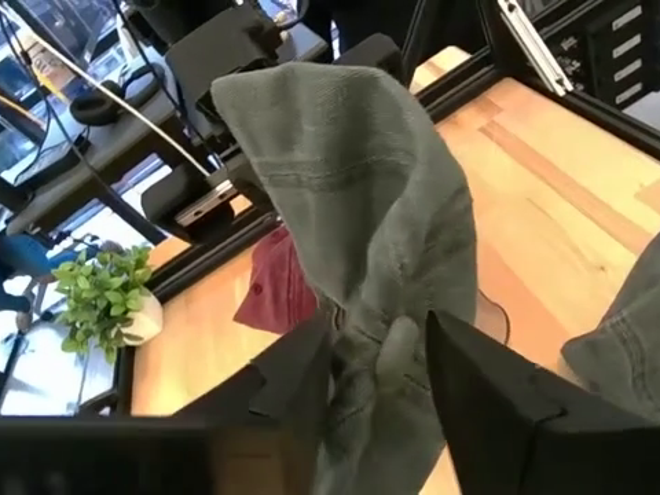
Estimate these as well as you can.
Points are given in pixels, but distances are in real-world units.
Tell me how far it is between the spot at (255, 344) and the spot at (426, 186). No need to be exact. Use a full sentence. The distance separating the spot at (255, 344) and the spot at (426, 186) is roughly 0.51 m.
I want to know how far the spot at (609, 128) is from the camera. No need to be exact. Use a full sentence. From the viewpoint of this photo, the spot at (609, 128) is 0.52 m away.
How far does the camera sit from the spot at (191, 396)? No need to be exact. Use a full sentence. The spot at (191, 396) has a depth from the camera of 0.60 m.
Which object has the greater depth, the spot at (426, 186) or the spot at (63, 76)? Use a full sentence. Between the spot at (426, 186) and the spot at (63, 76), the more distant from the lens is the spot at (63, 76).
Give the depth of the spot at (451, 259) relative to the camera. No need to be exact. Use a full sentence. From the lens, the spot at (451, 259) is about 0.13 m away.
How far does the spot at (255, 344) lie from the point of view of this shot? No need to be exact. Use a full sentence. The z-distance from the camera to the spot at (255, 344) is 0.60 m.
